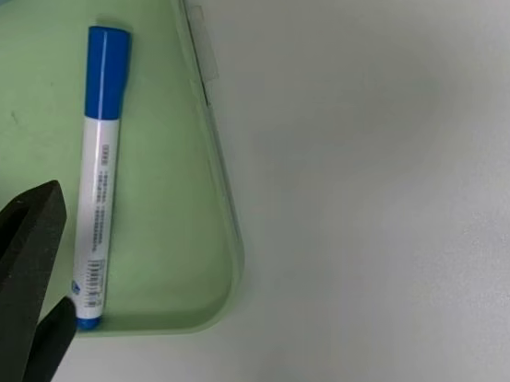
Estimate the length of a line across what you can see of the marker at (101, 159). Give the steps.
Actual span ≈ 14.4 cm
Edges: (90, 328), (110, 28)
Apparent span = √((110 − 90)² + (328 − 28)²) = 301 px
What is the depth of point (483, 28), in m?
0.210
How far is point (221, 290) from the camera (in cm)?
27.8
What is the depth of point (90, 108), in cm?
26.0
